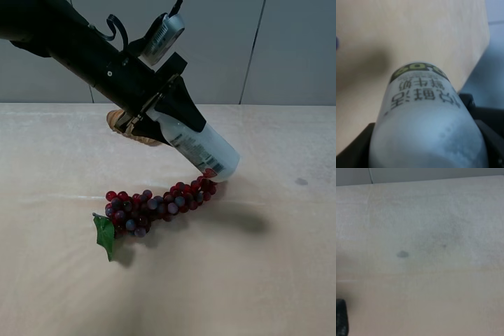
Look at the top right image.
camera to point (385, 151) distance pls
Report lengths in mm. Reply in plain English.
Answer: Maybe 81 mm.
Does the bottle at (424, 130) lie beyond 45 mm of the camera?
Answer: yes
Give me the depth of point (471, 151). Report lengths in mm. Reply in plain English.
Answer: Its depth is about 82 mm.
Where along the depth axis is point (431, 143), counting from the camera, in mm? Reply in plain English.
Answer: Its depth is about 78 mm.
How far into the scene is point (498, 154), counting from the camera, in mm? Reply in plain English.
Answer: Its depth is about 88 mm.
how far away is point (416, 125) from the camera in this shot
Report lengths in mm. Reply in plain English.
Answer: The depth is 82 mm.
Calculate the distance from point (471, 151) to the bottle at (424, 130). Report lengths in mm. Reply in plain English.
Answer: Roughly 20 mm.
